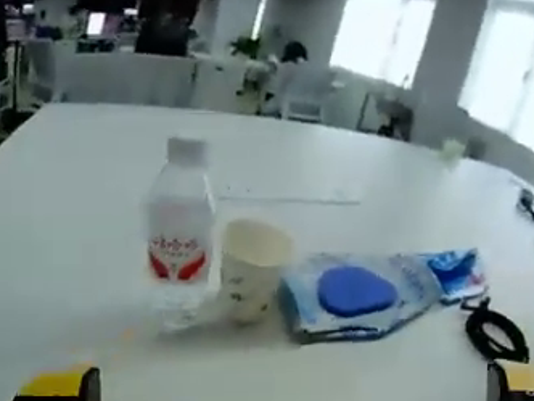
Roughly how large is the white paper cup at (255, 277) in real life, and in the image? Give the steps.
Physical size ≈ 9.7 cm
Edges: (253, 320), (258, 220)
Size in pixels = sqrt((258 - 253)^2 + (320 - 220)^2) = 100 px
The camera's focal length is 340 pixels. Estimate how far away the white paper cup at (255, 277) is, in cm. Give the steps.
Distance = focal length * physical size / size in pixels = 340 * 9.7 / 100 = 33.0 cm
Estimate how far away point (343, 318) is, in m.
0.36
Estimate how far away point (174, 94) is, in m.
1.08
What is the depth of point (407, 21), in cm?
308.3
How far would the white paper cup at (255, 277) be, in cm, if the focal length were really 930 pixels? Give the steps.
Distance = focal length * physical size / size in pixels = 930 * 9.7 / 100 = 90.2 cm
